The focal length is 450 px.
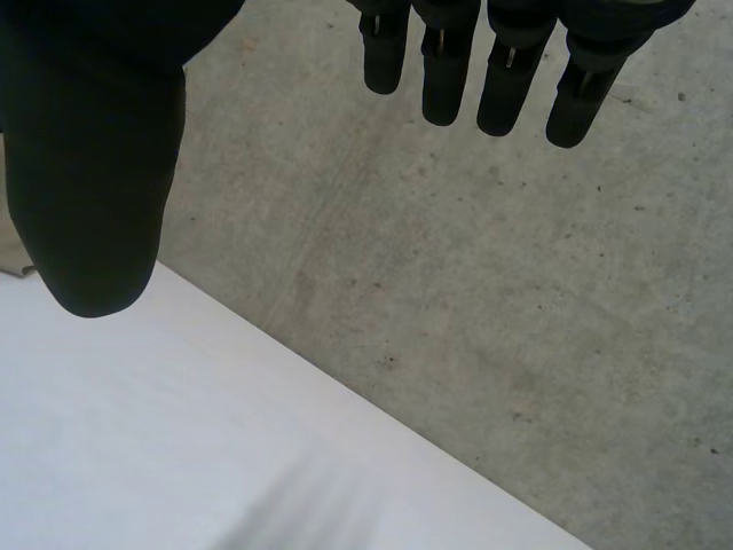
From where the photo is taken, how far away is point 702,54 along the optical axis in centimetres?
58.3

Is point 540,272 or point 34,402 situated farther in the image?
point 540,272

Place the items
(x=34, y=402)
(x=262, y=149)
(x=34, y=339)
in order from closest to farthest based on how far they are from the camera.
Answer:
(x=34, y=402) < (x=34, y=339) < (x=262, y=149)

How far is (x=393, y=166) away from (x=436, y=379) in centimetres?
33.4

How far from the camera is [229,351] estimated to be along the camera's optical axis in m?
0.63

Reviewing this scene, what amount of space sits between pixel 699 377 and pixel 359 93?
0.63 m

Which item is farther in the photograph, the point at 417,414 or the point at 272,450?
the point at 417,414

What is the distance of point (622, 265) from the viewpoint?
618 millimetres

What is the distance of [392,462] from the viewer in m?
0.57

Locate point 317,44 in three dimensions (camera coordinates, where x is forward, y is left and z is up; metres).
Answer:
(0.719, 0.072, 0.364)

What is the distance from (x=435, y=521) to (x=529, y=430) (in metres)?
0.23

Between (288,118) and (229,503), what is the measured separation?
0.57 metres

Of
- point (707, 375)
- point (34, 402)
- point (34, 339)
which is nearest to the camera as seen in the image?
point (34, 402)

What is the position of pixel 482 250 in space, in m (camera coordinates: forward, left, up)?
(0.666, -0.177, 0.031)

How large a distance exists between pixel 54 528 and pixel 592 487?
25.56 inches

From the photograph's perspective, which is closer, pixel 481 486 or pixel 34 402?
pixel 34 402

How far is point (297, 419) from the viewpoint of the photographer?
552 millimetres

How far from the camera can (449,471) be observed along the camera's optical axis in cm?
63.5

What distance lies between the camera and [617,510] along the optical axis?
0.63m

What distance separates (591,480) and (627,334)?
0.711 feet

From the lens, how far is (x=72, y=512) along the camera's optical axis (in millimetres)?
302

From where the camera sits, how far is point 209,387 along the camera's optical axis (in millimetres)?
516

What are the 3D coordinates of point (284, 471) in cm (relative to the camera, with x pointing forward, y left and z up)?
(44.9, 7.8, -20.0)
